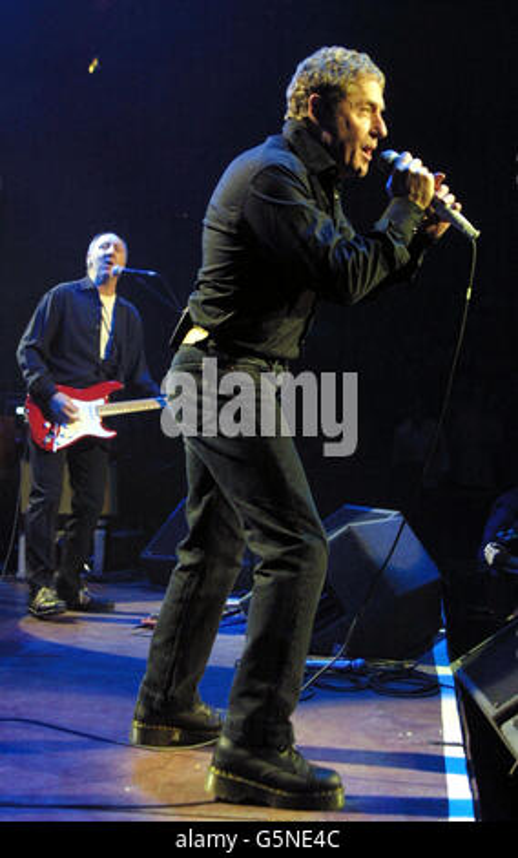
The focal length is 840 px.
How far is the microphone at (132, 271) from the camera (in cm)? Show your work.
Edge pixels: (112, 270), (158, 273)
Actual size across the line of sight ≈ 26.6 cm
Size in the image = √((158 − 112)² + (273 − 270)²) = 46 px
Depth = focal length × actual size / size in the image = 840 × 26.6 / 46 = 485.7 cm
